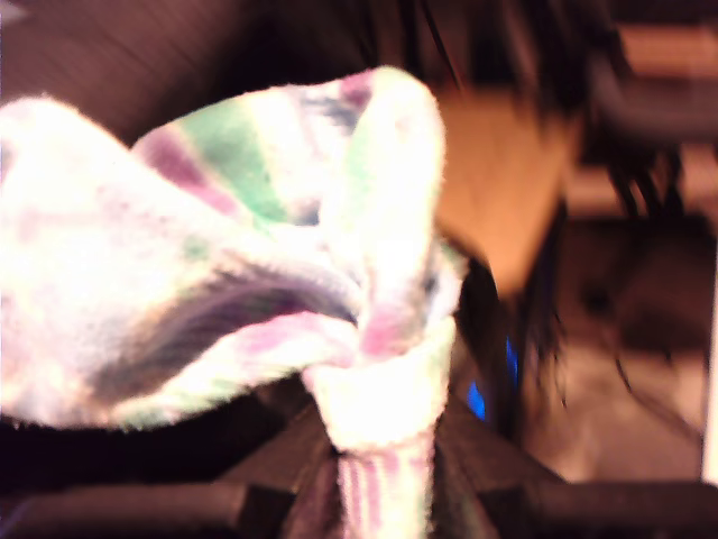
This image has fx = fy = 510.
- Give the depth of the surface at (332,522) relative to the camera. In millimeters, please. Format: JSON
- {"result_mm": 101}
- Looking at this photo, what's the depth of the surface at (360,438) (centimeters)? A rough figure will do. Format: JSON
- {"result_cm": 8}
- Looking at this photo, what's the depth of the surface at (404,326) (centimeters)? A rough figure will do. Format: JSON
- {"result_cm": 8}
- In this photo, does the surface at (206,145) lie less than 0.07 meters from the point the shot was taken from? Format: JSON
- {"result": false}
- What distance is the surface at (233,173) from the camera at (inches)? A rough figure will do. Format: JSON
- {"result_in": 4}
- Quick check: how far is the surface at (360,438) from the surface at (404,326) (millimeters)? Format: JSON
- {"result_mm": 20}
